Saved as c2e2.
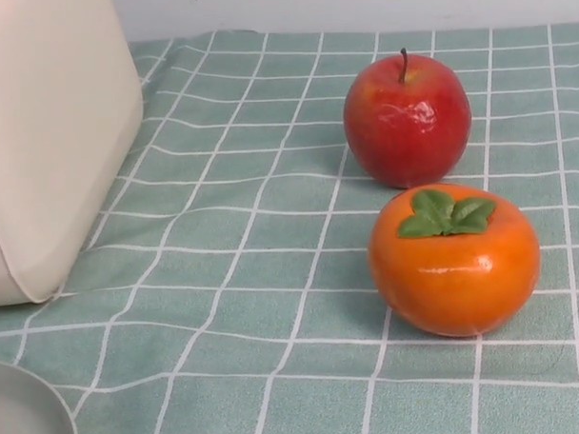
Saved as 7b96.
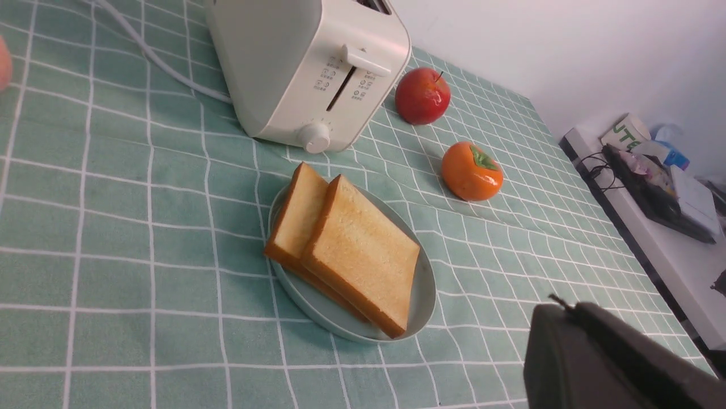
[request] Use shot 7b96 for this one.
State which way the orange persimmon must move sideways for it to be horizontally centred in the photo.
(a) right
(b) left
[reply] b
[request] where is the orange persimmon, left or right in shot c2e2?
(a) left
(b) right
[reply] b
